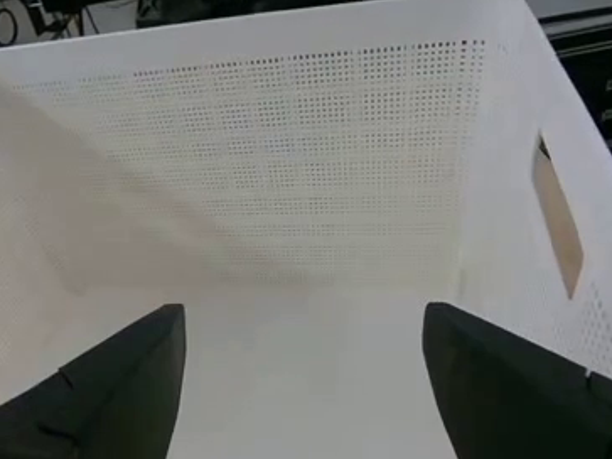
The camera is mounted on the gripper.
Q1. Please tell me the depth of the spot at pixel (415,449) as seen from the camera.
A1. 30.9 cm

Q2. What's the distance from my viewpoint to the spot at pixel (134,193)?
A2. 36.7 cm

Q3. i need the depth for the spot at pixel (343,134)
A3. 33.1 cm

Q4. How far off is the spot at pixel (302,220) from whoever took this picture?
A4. 37.1 cm

